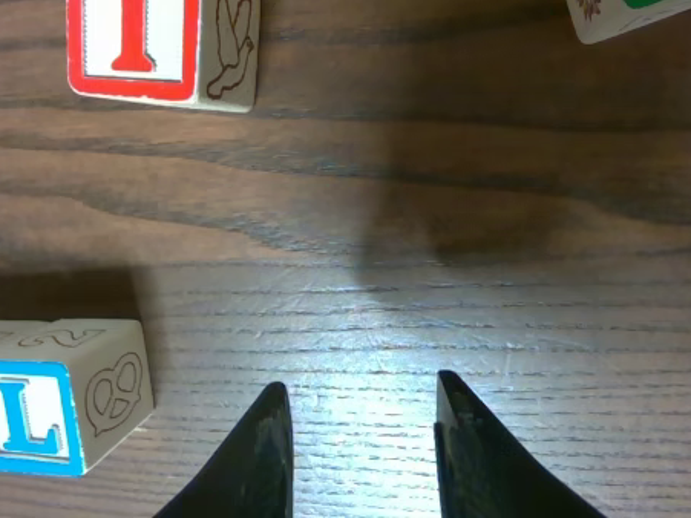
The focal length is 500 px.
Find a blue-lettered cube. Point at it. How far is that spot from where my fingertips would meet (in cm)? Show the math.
Where the fingertips would meet: at (347, 422), depth ≈ 9.5 cm
Blue-lettered cube: at (58, 380), depth ≈ 11.7 cm
Ahead = object depth - fingertip depth = 11.7 - 9.5 = 2.2 cm
Right of the fingertips ≈ -6.9 cm
Down from the fingertips ≈ -0.1 cm
Distance = √(ahead² + right² + down²) = √(2.2² + (-6.9)² + (-0.1)²) = 7.2 cm
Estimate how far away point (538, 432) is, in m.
0.13
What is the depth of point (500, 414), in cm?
12.8
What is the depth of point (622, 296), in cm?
11.7
